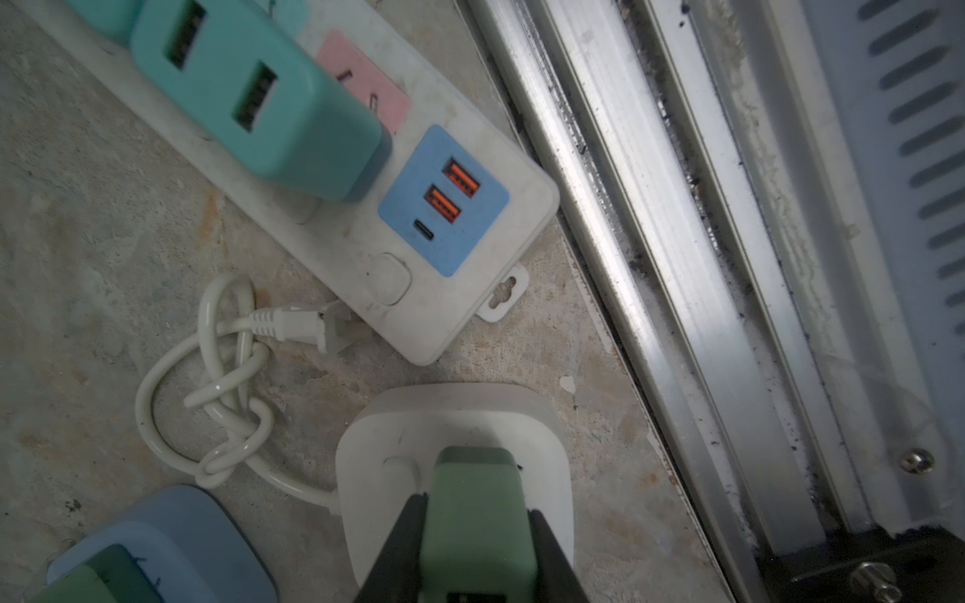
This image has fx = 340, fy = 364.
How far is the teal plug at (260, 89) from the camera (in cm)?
6.9
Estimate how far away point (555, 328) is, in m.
0.148
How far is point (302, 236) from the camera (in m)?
0.122
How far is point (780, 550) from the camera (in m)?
0.153
